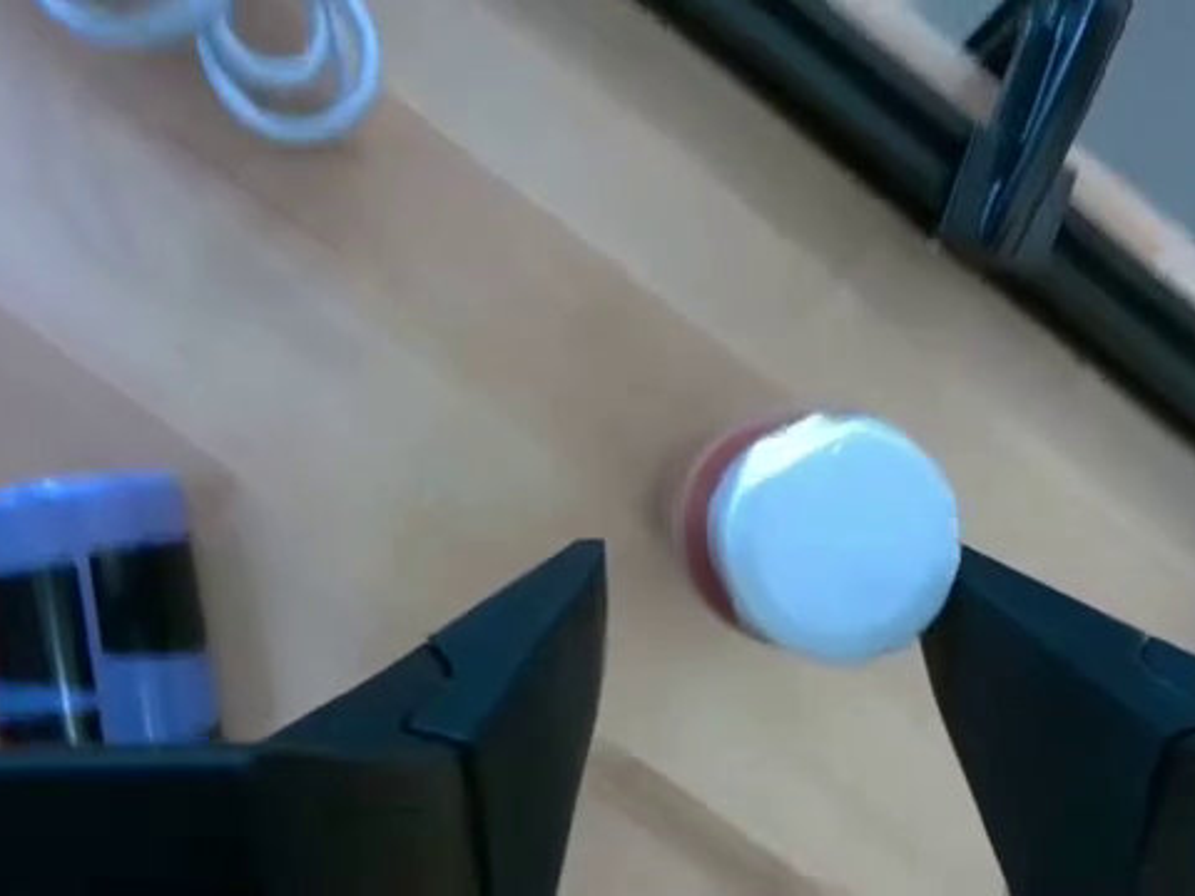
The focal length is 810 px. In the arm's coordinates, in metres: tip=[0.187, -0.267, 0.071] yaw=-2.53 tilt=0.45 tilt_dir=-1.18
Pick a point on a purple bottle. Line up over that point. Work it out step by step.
Purple bottle: pixel (78, 548)
Spot straight below the gripper: (781, 579)
Gap right in the image ≈ -0.116 m
Gap up in the image ≈ 0.001 m
Image right, in the arm's axes = (cos(yaw), sin(yaw)) = (cos(-2.53), sin(-2.53)) = (-0.819, -0.574)
Image up, in the arm's axes = (-sin(yaw), cos(yaw)) = (0.574, -0.819)
Move = gap right × image right + gap up × image up = -0.116 × (-0.819, -0.574) + 0.001 × (0.574, -0.819) = (0.096, 0.066) m
Target = tip + move = (0.187, -0.267) + (0.096, 0.066) = (0.283, -0.201) m
Distance to move = √(0.096² + 0.066²) = 0.116 m
Already lined up (within 0.02 m)? 0.116 ≥ 0.02, so no
